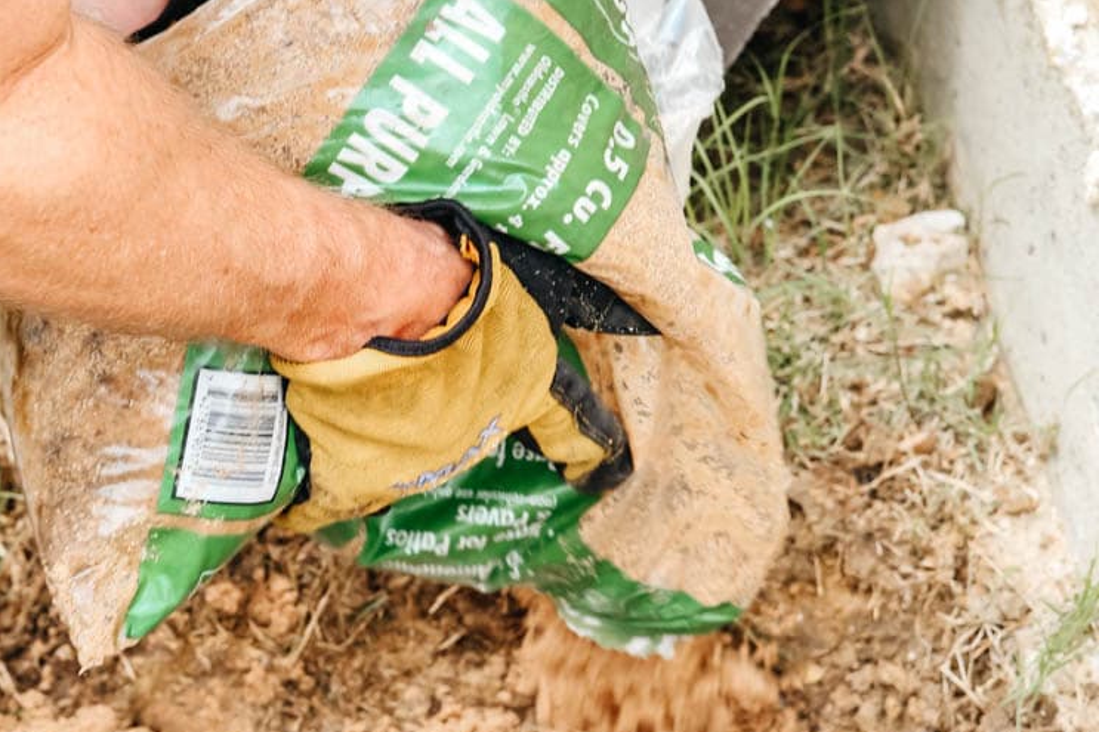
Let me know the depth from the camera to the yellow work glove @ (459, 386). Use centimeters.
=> About 131.6cm.
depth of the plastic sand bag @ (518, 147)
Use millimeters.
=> About 1303mm.
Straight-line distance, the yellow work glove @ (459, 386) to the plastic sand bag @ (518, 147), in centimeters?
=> About 10.9cm.
